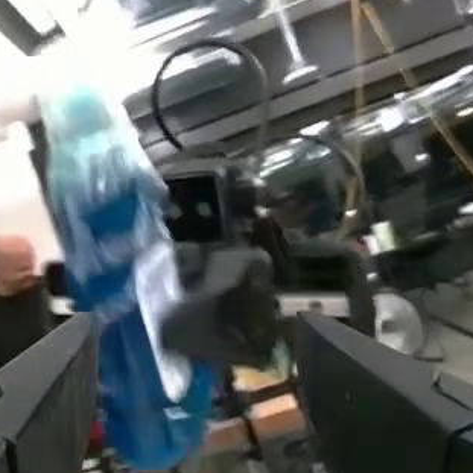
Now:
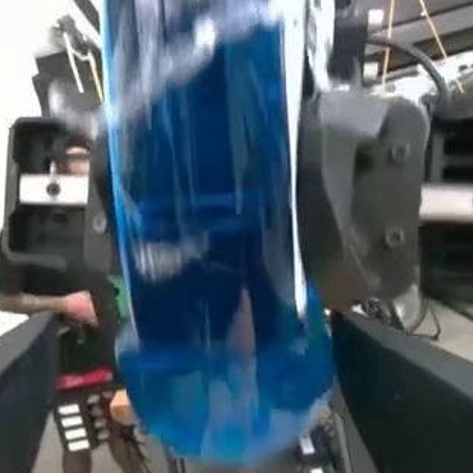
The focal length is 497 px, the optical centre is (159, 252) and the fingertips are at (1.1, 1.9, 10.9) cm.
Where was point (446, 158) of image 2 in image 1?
[301, 274]
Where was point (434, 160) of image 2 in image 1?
[293, 276]
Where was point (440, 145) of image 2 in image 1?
[296, 267]
